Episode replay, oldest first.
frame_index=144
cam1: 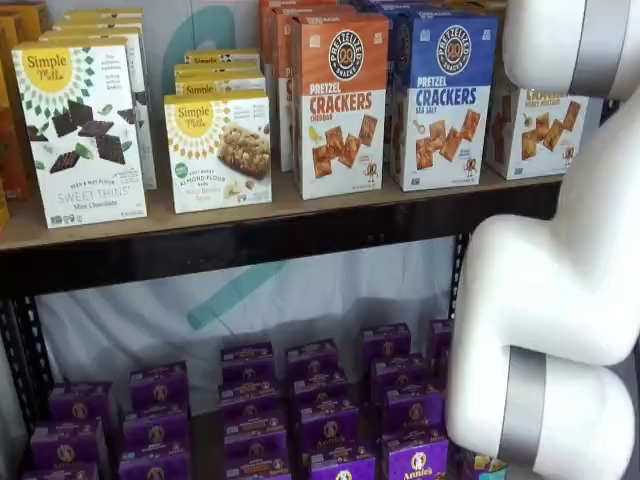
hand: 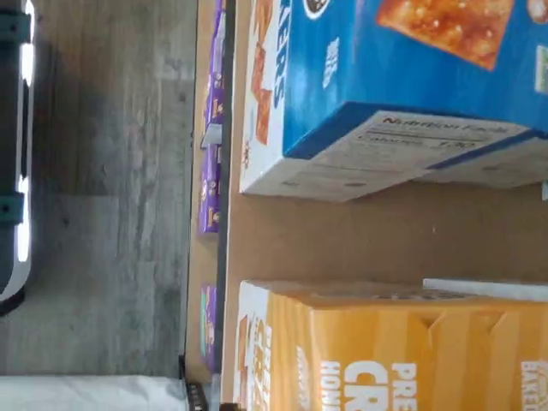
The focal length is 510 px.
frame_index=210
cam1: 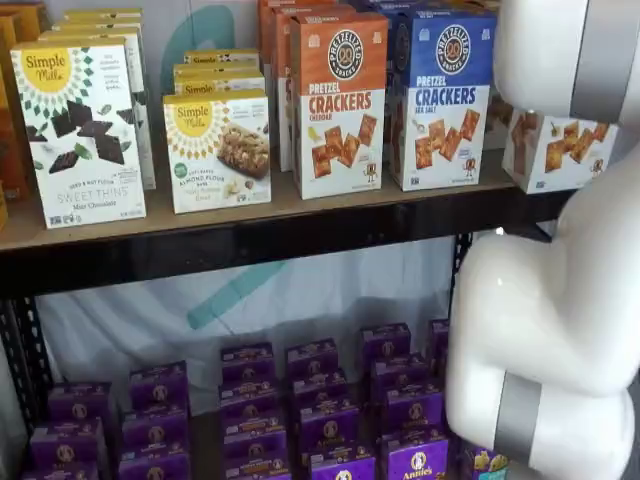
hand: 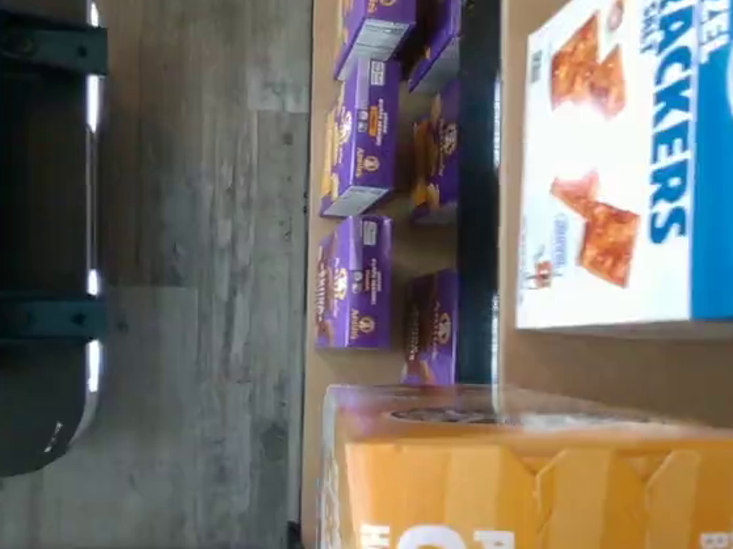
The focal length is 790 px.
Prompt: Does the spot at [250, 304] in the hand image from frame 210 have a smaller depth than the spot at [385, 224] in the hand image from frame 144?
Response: no

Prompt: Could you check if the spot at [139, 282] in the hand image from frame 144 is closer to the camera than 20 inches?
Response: no

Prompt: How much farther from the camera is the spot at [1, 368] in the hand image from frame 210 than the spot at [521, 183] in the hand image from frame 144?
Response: 13.0 inches

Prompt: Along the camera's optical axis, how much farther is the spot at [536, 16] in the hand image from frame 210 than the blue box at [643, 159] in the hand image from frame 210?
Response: approx. 4.6 inches

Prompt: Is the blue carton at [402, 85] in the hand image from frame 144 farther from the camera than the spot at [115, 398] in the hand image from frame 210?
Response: no

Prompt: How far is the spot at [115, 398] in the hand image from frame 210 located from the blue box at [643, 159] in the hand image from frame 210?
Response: approx. 34.5 inches

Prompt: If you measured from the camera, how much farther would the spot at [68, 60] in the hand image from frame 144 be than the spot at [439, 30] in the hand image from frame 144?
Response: approx. 35.1 inches

